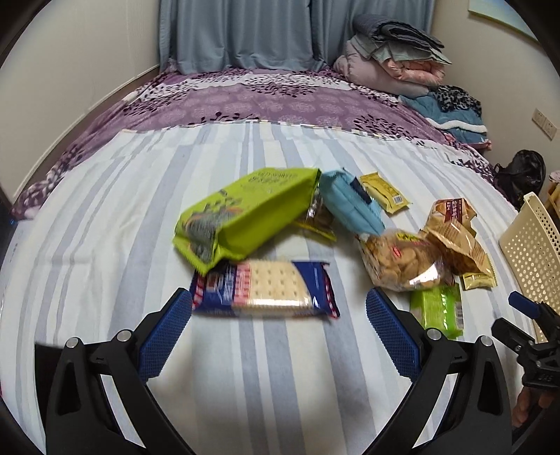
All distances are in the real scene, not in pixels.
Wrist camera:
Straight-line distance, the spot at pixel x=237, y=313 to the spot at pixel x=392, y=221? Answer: 8.3 inches
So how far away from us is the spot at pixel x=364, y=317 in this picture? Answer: 6.7 inches
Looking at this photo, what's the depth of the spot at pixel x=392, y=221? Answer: 9.7 inches
